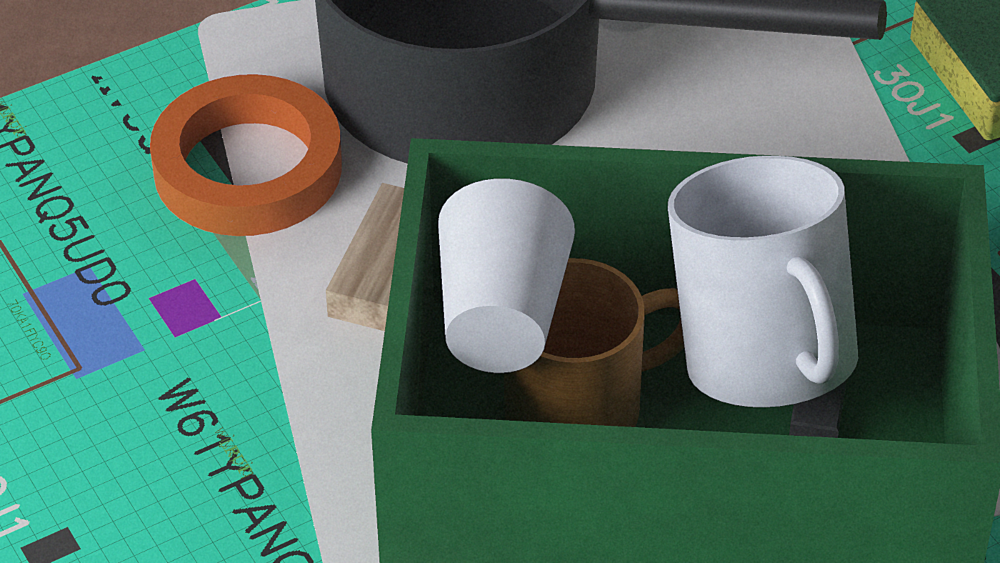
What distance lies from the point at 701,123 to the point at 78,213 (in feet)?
1.22

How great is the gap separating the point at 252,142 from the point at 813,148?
0.33m

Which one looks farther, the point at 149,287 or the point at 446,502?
the point at 149,287

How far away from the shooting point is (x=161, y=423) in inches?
56.52

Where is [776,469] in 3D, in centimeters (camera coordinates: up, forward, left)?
(-8.9, 127.4, -13.2)

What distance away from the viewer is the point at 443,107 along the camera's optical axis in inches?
60.07

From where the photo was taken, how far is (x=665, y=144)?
1578 mm

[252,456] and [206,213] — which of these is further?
[206,213]

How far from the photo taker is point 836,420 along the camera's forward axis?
4.626 ft

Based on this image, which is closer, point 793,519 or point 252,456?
point 793,519

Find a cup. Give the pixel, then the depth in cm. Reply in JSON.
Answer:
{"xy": [501, 271], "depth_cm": 131.3}

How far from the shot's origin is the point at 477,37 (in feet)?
5.37

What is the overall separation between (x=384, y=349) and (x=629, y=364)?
0.461 feet

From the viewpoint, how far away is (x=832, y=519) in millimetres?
1299

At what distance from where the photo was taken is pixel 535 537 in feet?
4.35

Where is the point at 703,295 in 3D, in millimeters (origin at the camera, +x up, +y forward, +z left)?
(-7, 1344, -102)

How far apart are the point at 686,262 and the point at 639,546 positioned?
14.4 centimetres

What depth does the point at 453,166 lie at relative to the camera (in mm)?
1409
